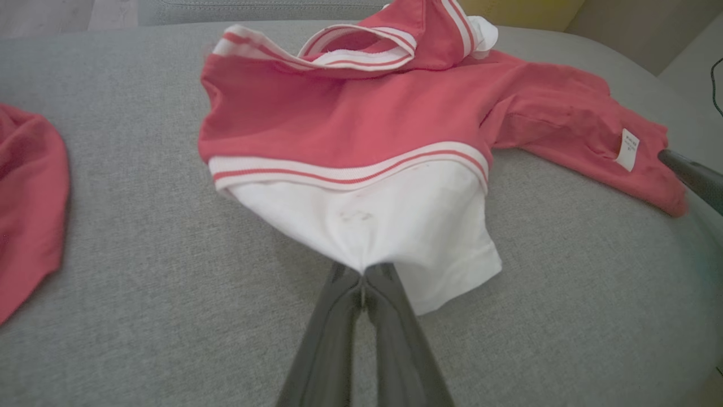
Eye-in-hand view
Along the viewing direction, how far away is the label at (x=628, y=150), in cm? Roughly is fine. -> It's about 23 cm away.
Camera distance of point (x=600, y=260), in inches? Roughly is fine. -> The camera is 7 in from point (x=600, y=260).
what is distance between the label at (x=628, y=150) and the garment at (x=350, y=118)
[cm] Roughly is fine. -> approx 25 cm
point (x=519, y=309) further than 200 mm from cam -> Nope
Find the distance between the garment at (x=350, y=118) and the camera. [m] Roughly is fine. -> Looks like 0.18 m.
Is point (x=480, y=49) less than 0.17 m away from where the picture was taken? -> Nope
